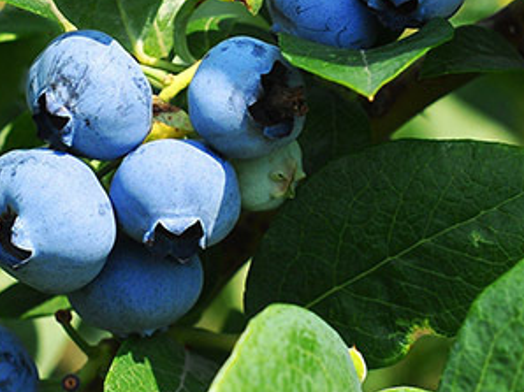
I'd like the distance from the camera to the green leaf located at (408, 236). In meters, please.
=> 0.209m
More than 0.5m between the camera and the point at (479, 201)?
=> No
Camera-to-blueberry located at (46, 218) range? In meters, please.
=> 0.195m
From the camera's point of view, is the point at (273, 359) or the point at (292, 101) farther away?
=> The point at (292, 101)
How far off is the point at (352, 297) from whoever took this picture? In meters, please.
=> 0.215m
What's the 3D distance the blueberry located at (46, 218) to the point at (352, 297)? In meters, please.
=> 0.040m
